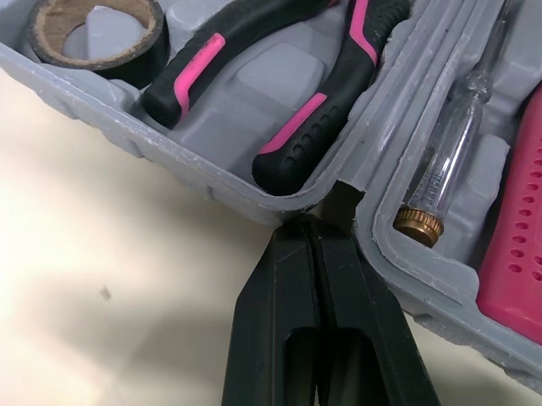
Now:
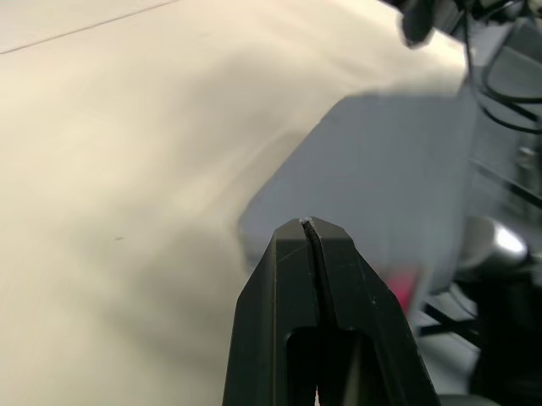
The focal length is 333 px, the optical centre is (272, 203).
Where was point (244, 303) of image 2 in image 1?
on the gripper
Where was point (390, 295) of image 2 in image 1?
on the gripper
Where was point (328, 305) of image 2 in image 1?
on the gripper
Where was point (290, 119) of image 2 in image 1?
out of view
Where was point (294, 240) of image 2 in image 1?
on the gripper
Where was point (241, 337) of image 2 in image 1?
on the gripper
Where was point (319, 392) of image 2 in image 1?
on the gripper
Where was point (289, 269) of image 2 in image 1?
on the gripper
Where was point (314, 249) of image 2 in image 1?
on the gripper
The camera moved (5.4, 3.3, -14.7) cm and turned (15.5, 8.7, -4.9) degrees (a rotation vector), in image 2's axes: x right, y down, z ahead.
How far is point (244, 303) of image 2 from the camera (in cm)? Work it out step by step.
In image 1: it moves with the camera, so can't triangulate
Depth ≈ 6.5 cm
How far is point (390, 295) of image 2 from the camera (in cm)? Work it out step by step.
In image 1: it moves with the camera, so can't triangulate
Depth ≈ 6.3 cm
